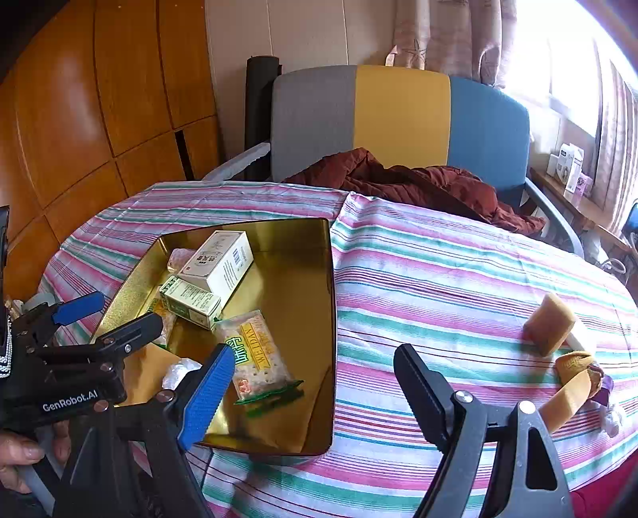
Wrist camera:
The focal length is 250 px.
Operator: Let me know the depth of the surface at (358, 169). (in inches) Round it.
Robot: 24
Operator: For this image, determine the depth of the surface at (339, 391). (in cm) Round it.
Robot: 21
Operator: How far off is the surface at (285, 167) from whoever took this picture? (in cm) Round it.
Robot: 104
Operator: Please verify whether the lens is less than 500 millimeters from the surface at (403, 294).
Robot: Yes.
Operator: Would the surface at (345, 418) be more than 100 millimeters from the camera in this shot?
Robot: Yes.
